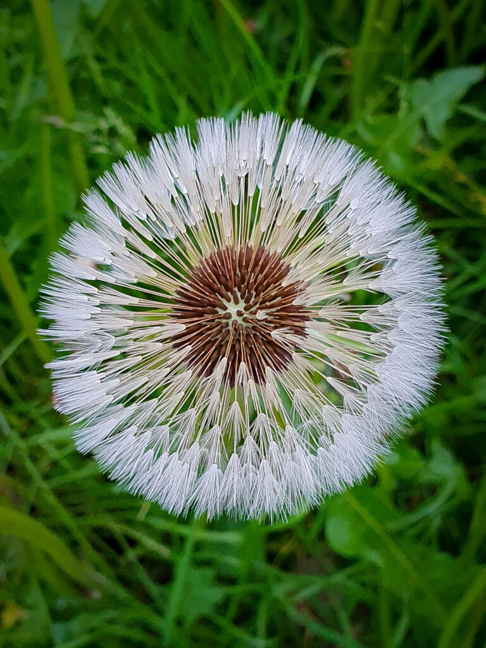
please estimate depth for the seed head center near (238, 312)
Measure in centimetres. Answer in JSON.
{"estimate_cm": 9.3}
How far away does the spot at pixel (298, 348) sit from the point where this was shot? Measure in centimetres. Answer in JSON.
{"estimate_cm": 9.4}
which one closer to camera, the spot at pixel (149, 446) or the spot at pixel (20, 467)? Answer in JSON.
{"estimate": "spot at pixel (149, 446)"}
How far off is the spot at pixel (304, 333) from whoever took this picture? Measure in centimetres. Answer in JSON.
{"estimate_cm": 9.3}
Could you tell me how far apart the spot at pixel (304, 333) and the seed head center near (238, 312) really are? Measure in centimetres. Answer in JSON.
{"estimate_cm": 0.7}
